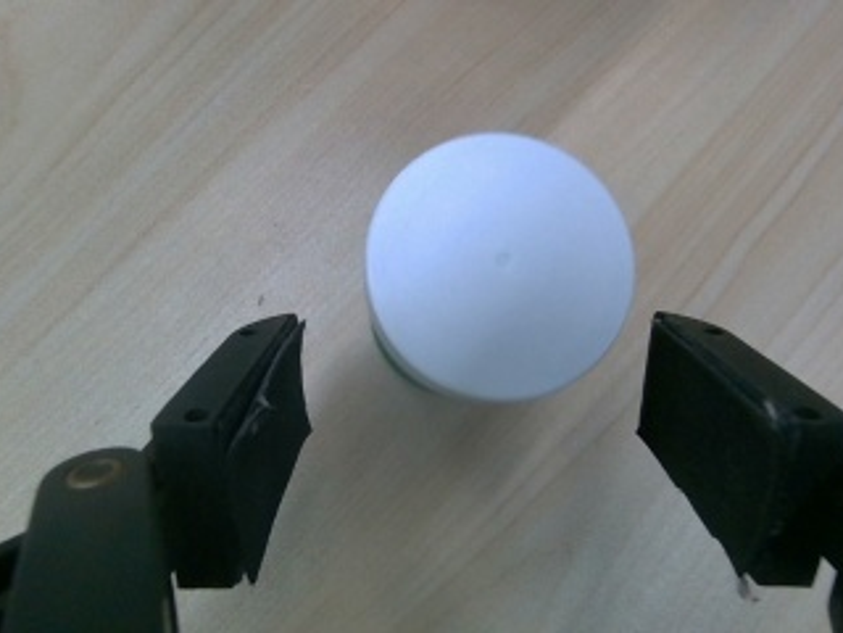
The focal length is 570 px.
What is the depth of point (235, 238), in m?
0.136
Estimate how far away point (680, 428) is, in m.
0.088
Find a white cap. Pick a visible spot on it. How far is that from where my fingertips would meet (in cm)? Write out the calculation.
Where the fingertips would meet: at (467, 354), depth ≈ 11.4 cm
White cap: at (501, 270), depth ≈ 8.4 cm
Ahead = object depth - fingertip depth = 8.4 - 11.4 = -3.0 cm
Right of the fingertips ≈ 0.3 cm
Down from the fingertips ≈ -1.4 cm
Distance = sqrt(ahead^2 + right^2 + down^2) = sqrt((-3.0)^2 + 0.3^2 + (-1.4)^2) = 3.3 cm
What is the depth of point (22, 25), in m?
0.137
